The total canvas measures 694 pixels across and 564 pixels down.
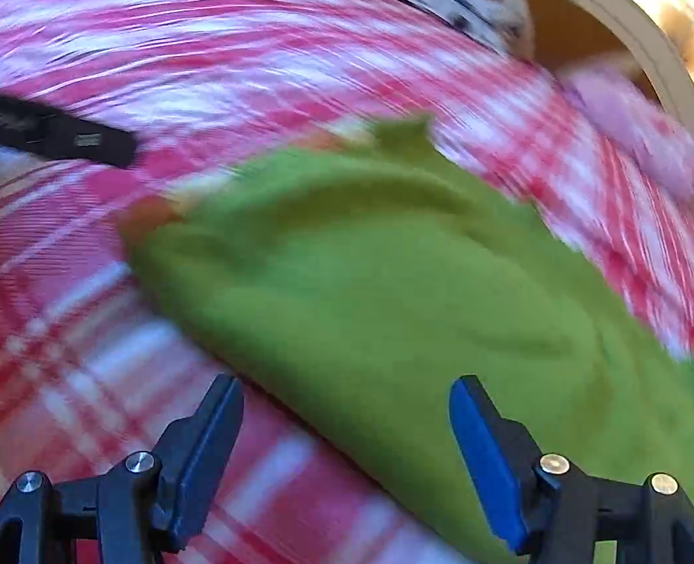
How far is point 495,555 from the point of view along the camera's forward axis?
0.385 ft

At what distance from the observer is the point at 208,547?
3.92 inches

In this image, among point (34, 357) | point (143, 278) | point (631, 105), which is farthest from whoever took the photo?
point (631, 105)

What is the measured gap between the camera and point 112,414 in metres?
0.119

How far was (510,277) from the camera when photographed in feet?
0.701

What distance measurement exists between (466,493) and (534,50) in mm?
1752

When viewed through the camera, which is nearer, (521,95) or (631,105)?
(521,95)

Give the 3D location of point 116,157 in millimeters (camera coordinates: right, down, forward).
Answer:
(-105, -57, 158)

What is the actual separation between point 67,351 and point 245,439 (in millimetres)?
76

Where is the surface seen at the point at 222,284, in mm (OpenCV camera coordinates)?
(-50, 1, 159)

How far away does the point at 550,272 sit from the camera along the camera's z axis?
0.859 ft

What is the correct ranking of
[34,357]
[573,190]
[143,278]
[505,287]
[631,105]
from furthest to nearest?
[631,105], [573,190], [505,287], [143,278], [34,357]

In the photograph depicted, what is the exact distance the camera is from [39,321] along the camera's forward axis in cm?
12.8

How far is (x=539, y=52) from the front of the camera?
1341 mm

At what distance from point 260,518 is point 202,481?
1.99 inches

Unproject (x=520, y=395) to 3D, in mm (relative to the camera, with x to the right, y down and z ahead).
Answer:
(76, 50, 162)

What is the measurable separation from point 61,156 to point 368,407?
0.517 feet

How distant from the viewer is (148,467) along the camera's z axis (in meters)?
0.068

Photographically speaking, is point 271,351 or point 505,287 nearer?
point 271,351

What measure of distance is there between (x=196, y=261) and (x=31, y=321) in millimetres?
76

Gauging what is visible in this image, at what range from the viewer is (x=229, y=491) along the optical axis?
115 millimetres

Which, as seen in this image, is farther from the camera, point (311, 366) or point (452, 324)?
point (452, 324)

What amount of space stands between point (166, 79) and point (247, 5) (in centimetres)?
35.1
